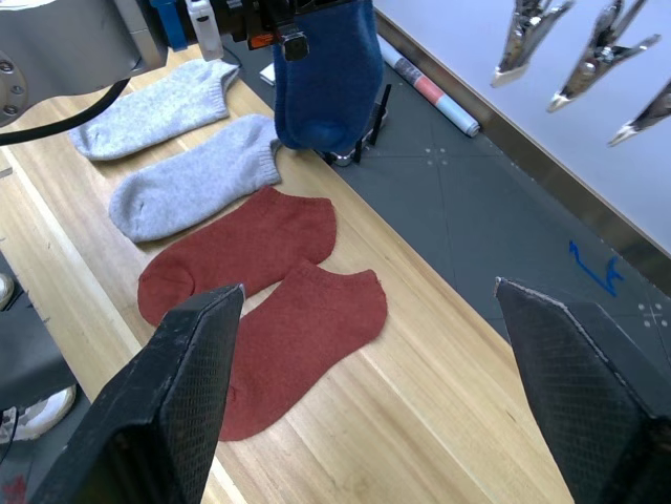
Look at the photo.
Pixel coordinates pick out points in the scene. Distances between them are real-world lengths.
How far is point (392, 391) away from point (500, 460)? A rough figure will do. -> approximately 10 cm
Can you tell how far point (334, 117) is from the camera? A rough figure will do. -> approximately 37 cm
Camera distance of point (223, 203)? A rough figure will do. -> approximately 39 cm
